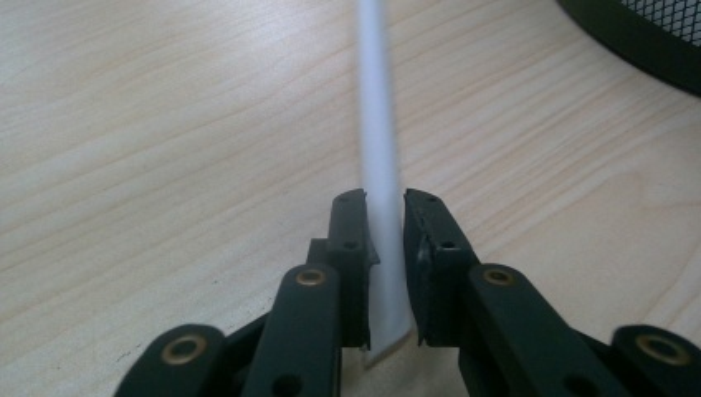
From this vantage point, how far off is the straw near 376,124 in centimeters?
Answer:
13 centimeters
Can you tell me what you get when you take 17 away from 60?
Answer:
Taking 17 away from 60 leaves 43.
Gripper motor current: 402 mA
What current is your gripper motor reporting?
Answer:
402 mA
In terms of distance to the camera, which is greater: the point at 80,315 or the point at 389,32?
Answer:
the point at 389,32
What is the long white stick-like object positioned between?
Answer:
It is between the two black fingers of your gripper.
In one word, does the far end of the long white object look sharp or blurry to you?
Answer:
Blurry
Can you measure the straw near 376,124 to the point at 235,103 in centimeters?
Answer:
6 centimeters
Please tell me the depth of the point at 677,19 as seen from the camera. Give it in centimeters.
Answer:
14 centimeters
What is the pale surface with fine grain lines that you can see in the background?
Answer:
It is a wooden or wood-effect tabletop.
